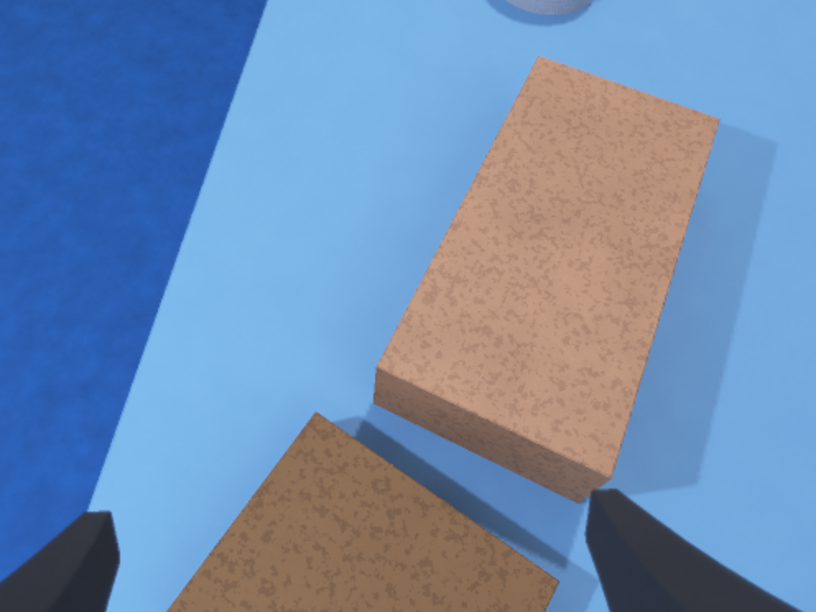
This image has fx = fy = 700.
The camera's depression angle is 63 deg.
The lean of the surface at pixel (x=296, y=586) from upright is 90 deg.
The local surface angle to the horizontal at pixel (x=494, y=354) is 0 deg.
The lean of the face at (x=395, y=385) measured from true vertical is 1 deg.
